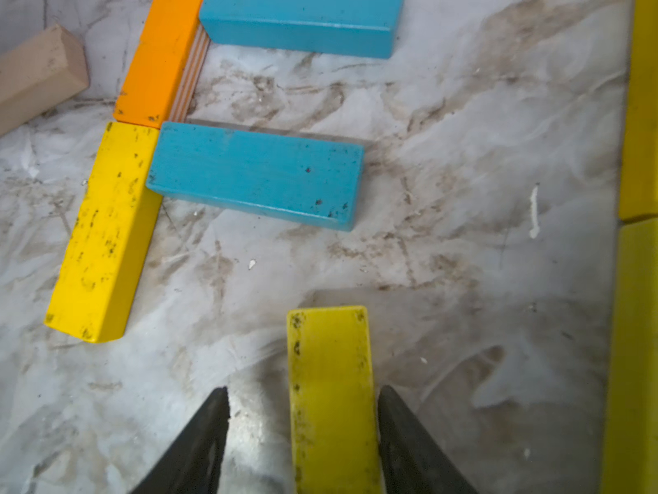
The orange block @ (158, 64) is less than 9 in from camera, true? Yes.
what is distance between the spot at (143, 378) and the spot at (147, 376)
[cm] It comes to 0.2 cm.
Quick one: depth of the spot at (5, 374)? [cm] Looks like 12.3 cm.
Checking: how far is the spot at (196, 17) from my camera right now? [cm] Looks like 12.3 cm.
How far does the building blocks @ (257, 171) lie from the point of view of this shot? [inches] I'd estimate 4.2 in.
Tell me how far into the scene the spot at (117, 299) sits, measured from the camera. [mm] Around 111 mm.
